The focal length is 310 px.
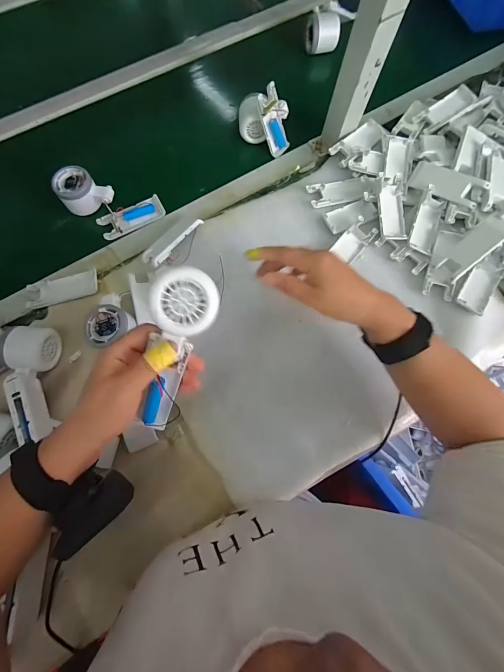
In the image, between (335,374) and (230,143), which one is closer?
(335,374)

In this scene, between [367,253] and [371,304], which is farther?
[367,253]

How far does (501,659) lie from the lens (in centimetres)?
18.2

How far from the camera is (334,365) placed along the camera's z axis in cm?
43.3

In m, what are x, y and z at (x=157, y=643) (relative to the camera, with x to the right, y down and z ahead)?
(-0.066, 0.210, 0.222)

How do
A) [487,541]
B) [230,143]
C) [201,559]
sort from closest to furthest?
1. [487,541]
2. [201,559]
3. [230,143]

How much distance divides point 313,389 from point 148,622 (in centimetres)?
28.9

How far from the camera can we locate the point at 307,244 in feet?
1.56

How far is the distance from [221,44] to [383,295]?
625 millimetres

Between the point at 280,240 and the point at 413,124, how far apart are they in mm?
303

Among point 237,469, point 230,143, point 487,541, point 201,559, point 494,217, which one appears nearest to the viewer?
point 487,541

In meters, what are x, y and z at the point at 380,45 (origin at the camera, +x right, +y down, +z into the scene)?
(0.164, -0.373, 0.382)

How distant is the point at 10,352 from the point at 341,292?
1.288 feet

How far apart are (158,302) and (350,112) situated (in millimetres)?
445

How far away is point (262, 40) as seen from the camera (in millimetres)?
572

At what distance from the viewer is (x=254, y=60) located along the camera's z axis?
59.3cm

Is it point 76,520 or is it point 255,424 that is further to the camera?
point 255,424

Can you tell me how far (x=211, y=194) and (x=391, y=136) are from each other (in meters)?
0.30

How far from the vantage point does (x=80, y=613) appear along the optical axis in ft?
1.13

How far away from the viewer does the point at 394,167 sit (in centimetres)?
48.9

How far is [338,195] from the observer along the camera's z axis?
19.34 inches

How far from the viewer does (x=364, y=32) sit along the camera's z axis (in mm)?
368

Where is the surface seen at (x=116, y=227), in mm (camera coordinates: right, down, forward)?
(-214, -172, 462)
